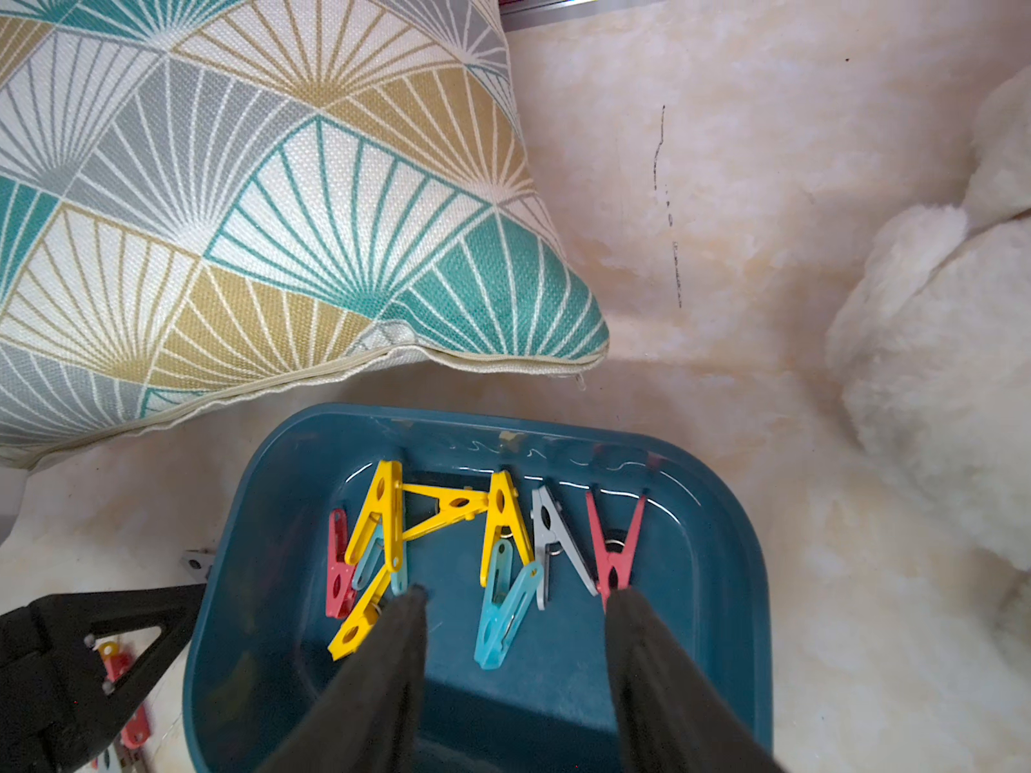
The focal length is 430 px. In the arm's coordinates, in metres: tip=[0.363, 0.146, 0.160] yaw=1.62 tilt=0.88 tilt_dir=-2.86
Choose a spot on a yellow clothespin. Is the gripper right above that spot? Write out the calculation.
Yellow clothespin: at (370, 597)
Where the gripper would land: (586, 596)
Offset right in the image ≈ -0.121 m
Offset up in the image ≈ -0.003 m
Image right, in the arm's axes = (cos(yaw), sin(yaw)) = (cos(1.62), sin(1.62)) = (-0.049, 0.999)
Image up, in the arm's axes = (-sin(yaw), cos(yaw)) = (-0.999, -0.049)
Move = offset right × image right + offset up × image up = -0.121 × (-0.049, 0.999) + (-0.003) × (-0.999, -0.049) = (0.009, -0.121) m
New position = tip + move = (0.363, 0.146) + (0.009, -0.121) = (0.372, 0.025) m
Distance to move = √(0.009² + (-0.121)²) = 0.121 m
Lined up (within 0.02 m)? 0.121 ≥ 0.02, so no
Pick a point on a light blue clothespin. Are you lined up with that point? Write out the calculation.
Light blue clothespin: at (508, 600)
Where the gripper would land: (586, 596)
Offset right in the image ≈ -0.039 m
Offset up in the image ≈ -0.002 m
Image right, in the arm's axes = (cos(yaw), sin(yaw)) = (cos(1.62), sin(1.62)) = (-0.049, 0.999)
Image up, in the arm's axes = (-sin(yaw), cos(yaw)) = (-0.999, -0.049)
Move = offset right × image right + offset up × image up = -0.039 × (-0.049, 0.999) + (-0.002) × (-0.999, -0.049) = (0.004, -0.039) m
New position = tip + move = (0.363, 0.146) + (0.004, -0.039) = (0.367, 0.107) m
Distance to move = √(0.004² + (-0.039)²) = 0.039 m
Lined up (within 0.02 m)? 0.039 ≥ 0.02, so no
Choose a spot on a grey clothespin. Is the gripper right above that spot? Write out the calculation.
Grey clothespin: at (551, 529)
Where the gripper would land: (586, 596)
Offset right in the image ≈ -0.017 m
Offset up in the image ≈ 0.031 m
Image right, in the arm's axes = (cos(yaw), sin(yaw)) = (cos(1.62), sin(1.62)) = (-0.049, 0.999)
Image up, in the arm's axes = (-sin(yaw), cos(yaw)) = (-0.999, -0.049)
Move = offset right × image right + offset up × image up = -0.017 × (-0.049, 0.999) + 0.031 × (-0.999, -0.049) = (-0.030, -0.019) m
New position = tip + move = (0.363, 0.146) + (-0.030, -0.019) = (0.333, 0.127) m
Distance to move = √((-0.030)² + (-0.019)²) = 0.036 m
Lined up (within 0.02 m)? 0.036 ≥ 0.02, so no
